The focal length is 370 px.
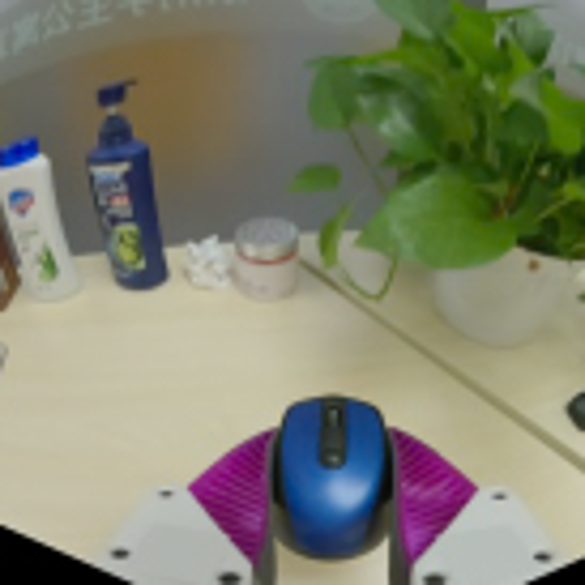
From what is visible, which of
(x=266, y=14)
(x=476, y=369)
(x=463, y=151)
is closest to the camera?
(x=463, y=151)

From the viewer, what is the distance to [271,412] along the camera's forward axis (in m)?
0.30

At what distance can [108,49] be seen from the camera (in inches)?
15.77

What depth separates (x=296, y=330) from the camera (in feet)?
1.25

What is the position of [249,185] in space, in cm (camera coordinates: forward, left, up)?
(57.2, 6.9, 16.8)

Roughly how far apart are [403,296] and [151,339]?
0.29 metres

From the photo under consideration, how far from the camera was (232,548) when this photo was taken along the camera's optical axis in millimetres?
72

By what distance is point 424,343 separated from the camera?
0.37m

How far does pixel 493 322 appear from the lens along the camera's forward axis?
1.101 feet

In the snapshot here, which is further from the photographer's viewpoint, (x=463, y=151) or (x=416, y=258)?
(x=463, y=151)

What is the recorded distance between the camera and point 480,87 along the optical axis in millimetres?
229

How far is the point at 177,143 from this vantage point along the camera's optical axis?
51.0cm

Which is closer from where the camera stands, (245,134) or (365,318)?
(365,318)

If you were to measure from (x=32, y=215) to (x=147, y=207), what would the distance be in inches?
5.74

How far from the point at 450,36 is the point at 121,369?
0.40 m

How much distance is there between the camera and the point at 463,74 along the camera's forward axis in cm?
22.5

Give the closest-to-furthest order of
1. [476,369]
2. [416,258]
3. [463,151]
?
1. [416,258]
2. [463,151]
3. [476,369]

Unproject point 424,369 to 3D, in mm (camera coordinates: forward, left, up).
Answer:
(339, -126, -74)

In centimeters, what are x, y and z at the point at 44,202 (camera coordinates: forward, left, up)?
(34.1, 28.1, 9.9)

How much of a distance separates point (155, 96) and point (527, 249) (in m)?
0.51

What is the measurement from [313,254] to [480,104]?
291mm

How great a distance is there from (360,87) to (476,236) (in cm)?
14.6

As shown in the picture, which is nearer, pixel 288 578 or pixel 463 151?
pixel 288 578
